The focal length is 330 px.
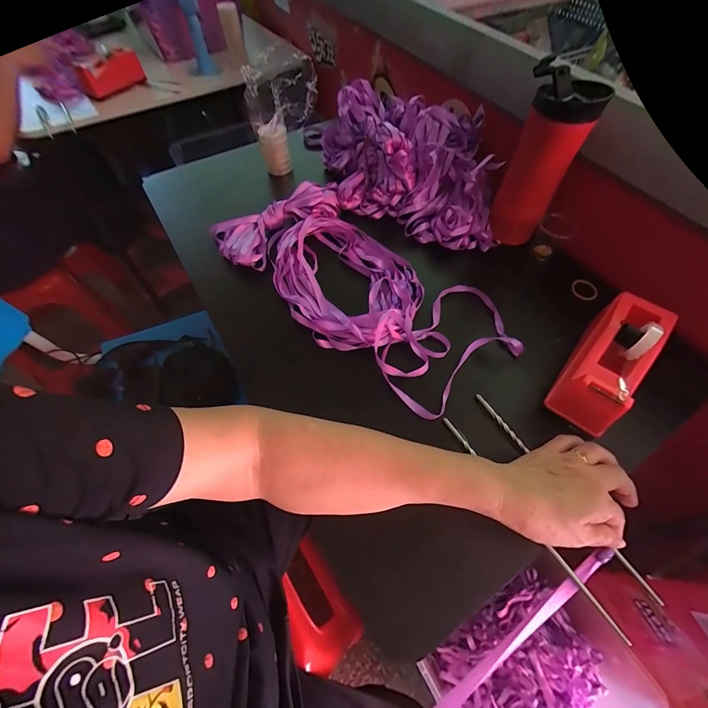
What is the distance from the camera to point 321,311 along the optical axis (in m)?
0.437

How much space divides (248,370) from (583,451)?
59.2cm

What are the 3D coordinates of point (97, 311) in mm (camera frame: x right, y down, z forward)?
(-950, -156, 1227)

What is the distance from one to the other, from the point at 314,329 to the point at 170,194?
534 millimetres

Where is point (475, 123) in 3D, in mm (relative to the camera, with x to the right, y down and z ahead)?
(213, -404, 582)

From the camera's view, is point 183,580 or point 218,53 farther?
point 218,53

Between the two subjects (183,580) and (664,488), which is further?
(664,488)

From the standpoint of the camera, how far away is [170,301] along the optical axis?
161.7 centimetres

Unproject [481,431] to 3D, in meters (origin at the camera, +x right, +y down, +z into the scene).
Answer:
(0.139, 0.085, 0.362)

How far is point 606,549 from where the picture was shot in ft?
0.971

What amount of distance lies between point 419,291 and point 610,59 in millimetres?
921

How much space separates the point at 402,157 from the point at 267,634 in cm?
66.3

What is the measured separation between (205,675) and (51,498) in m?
0.205

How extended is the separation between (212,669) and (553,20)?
67.98 inches

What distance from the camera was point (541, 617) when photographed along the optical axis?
0.908ft

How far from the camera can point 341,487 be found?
284 millimetres

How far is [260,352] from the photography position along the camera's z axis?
0.685 m

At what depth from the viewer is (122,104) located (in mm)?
933

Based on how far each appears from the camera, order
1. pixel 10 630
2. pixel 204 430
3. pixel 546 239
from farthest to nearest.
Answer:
pixel 546 239, pixel 204 430, pixel 10 630

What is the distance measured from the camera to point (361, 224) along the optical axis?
592 millimetres

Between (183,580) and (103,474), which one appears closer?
(103,474)

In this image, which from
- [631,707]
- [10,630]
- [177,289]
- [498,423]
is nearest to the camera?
[10,630]

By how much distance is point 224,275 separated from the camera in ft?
1.885
